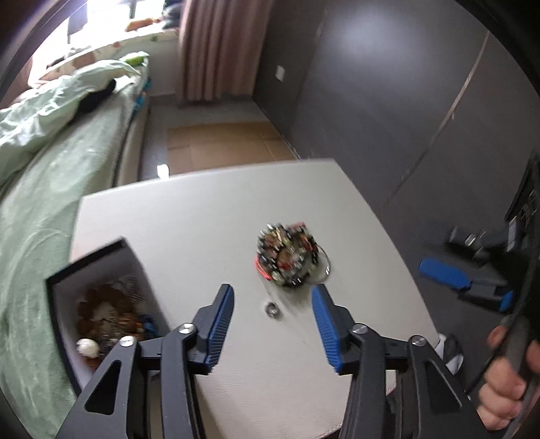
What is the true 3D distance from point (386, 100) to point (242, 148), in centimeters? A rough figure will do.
Just about 75 centimeters.
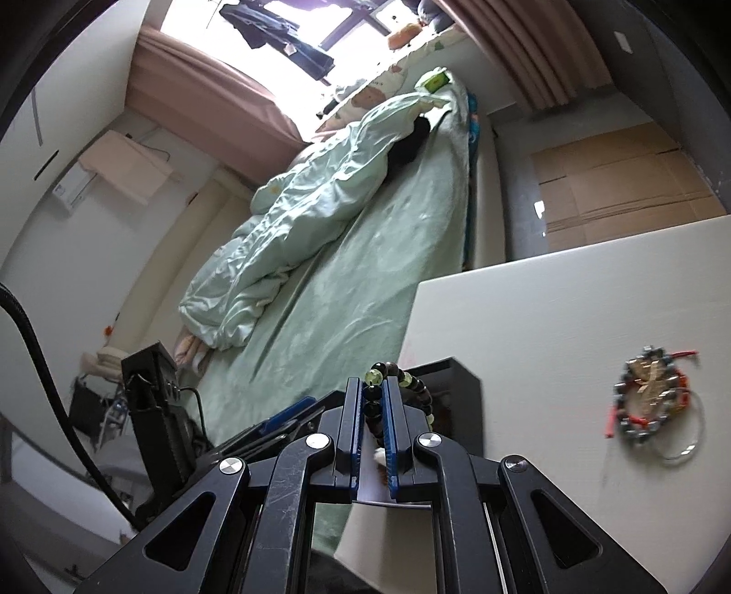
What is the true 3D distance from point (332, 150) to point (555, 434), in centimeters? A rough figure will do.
Just about 120 centimeters.
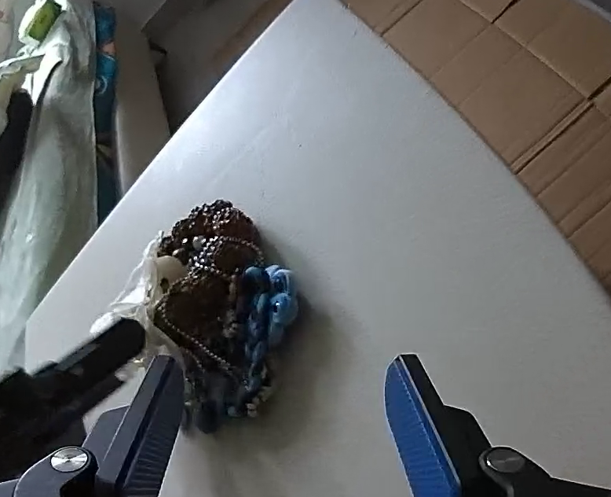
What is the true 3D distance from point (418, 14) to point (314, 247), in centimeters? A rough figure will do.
Just about 79 centimeters.
